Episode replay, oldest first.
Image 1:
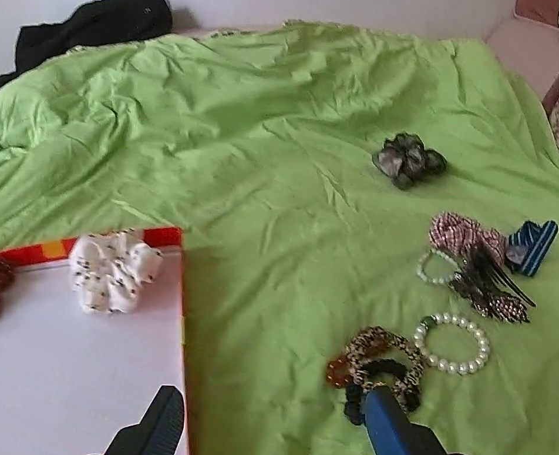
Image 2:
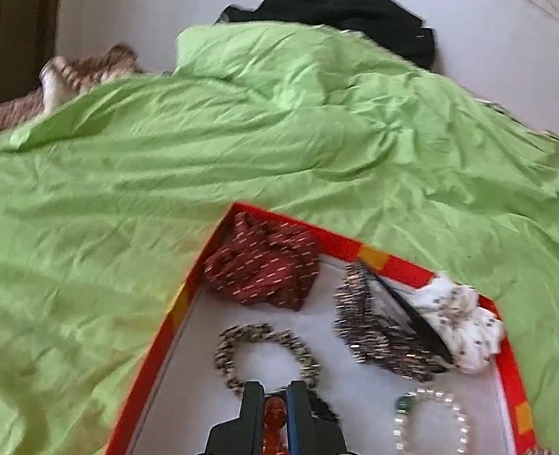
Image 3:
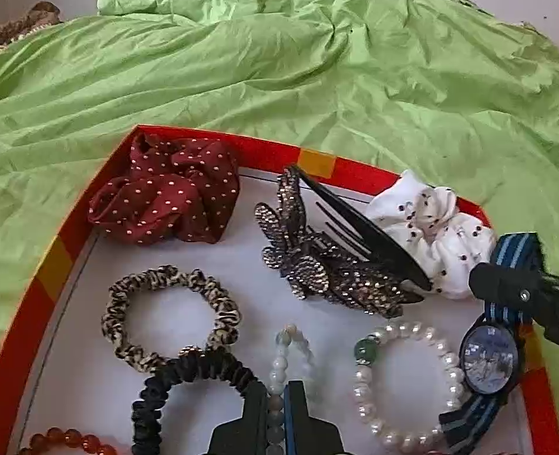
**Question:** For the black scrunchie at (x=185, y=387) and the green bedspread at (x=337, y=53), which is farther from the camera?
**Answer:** The green bedspread

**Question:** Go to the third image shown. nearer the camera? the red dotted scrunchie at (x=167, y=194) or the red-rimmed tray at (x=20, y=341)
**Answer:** The red-rimmed tray

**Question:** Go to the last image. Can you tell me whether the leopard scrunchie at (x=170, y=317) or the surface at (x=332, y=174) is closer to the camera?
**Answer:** The leopard scrunchie at (x=170, y=317)

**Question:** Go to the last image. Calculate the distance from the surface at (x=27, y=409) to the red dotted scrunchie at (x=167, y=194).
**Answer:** ~120 mm

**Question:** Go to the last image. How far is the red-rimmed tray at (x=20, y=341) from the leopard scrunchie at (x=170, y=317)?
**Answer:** ~70 mm

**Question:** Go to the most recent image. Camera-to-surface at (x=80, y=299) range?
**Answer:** ~150 mm

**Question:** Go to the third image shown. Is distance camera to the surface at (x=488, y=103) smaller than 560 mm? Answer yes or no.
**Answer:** Yes

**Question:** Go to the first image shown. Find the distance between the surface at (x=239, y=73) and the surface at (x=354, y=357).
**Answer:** ~461 mm

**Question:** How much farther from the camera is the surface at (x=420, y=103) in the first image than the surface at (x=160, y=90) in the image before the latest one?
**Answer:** 112 mm

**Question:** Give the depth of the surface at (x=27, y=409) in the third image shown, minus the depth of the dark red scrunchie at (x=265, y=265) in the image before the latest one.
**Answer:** -126 mm

